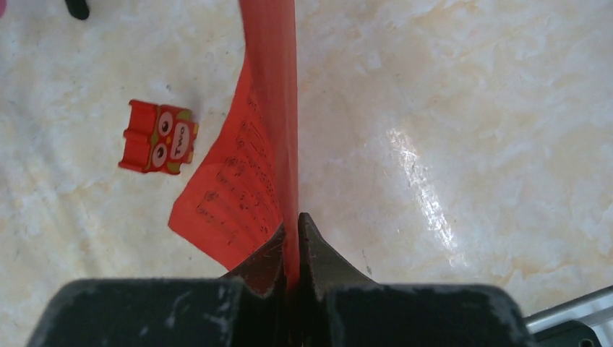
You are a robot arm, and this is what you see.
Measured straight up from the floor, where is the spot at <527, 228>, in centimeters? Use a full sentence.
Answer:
The spot at <527, 228> is 0.0 cm above the floor.
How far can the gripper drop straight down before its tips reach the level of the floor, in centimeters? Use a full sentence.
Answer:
The fingertips are 11.8 cm off the floor.
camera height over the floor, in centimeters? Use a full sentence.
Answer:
The lens's height over the floor is 26.4 cm.
